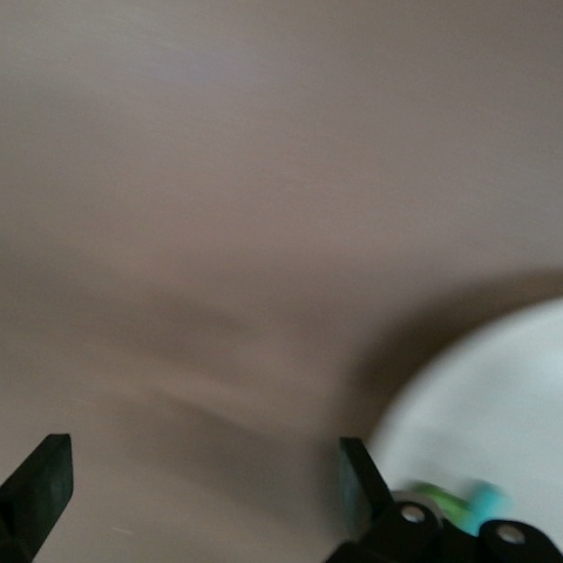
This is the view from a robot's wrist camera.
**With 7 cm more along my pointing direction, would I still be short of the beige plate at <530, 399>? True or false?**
false

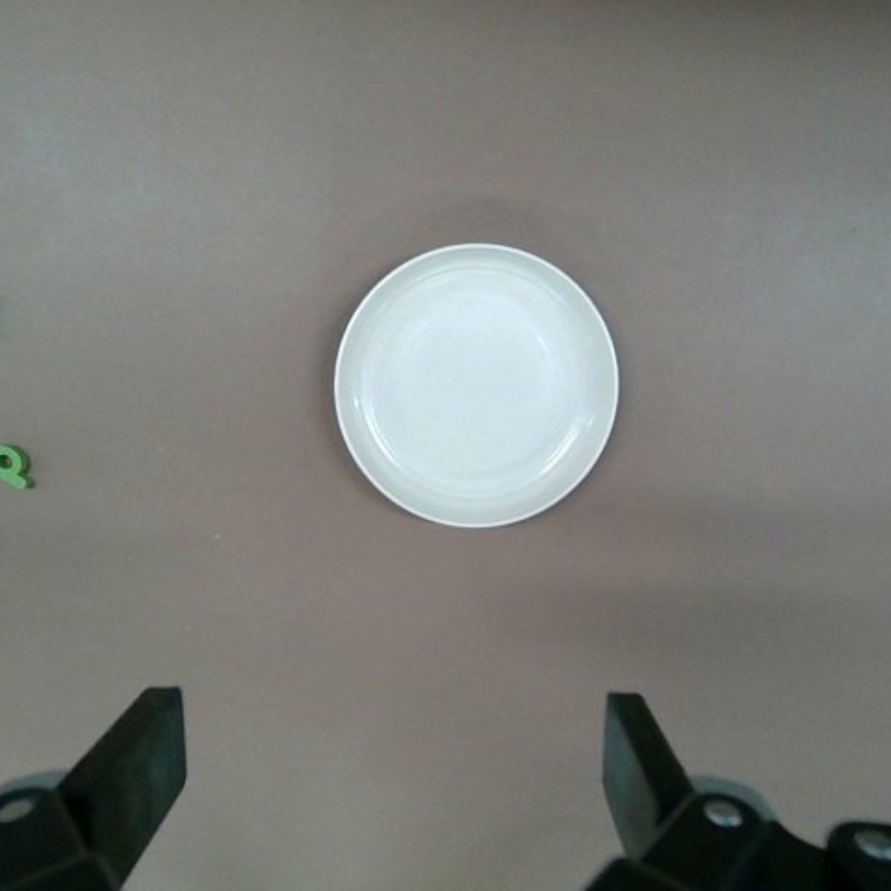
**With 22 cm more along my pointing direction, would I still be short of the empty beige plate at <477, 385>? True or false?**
true

